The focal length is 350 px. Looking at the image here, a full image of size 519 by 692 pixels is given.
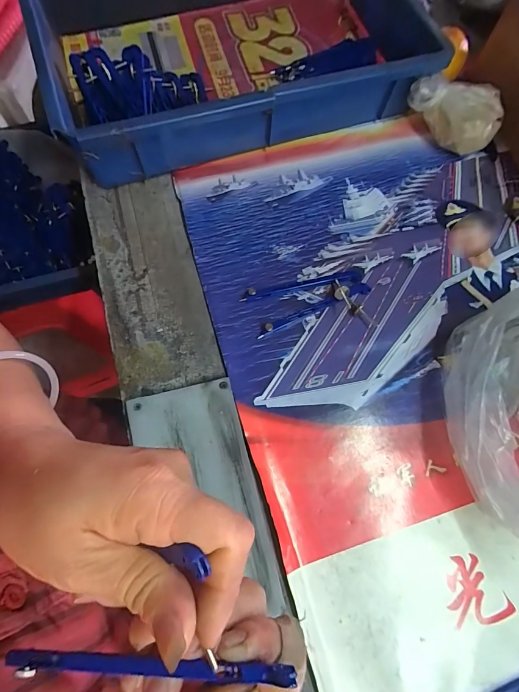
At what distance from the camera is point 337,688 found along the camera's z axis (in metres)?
0.259

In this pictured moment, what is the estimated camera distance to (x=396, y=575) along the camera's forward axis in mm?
286

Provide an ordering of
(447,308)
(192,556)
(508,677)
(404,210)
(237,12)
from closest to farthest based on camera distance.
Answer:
(192,556), (508,677), (447,308), (404,210), (237,12)

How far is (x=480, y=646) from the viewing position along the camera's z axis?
27.3cm

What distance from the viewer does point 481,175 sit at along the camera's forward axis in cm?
42.5

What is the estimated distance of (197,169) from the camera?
409 mm

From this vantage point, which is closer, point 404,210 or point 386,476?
point 386,476

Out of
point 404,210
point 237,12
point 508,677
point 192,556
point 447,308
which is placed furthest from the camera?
point 237,12

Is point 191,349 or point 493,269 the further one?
point 493,269

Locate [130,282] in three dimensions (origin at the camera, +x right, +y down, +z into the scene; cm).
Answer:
(-13.3, -6.6, 36.3)

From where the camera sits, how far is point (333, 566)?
286 mm

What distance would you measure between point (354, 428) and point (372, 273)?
166 mm

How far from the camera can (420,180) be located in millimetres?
416

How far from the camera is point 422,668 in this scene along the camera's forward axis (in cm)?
26.8

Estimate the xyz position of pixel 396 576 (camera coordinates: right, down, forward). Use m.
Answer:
(0.111, 0.187, 0.286)

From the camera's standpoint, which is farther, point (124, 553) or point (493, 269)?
point (493, 269)

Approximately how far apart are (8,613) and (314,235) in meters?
0.383

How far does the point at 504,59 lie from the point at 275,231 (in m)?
0.346

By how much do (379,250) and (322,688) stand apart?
38.7 centimetres

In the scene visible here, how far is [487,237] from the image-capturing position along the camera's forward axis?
1.286ft

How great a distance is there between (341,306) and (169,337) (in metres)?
0.176

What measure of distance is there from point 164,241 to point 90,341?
355mm

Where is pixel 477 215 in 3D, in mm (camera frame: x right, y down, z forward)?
(246, -148, 397)
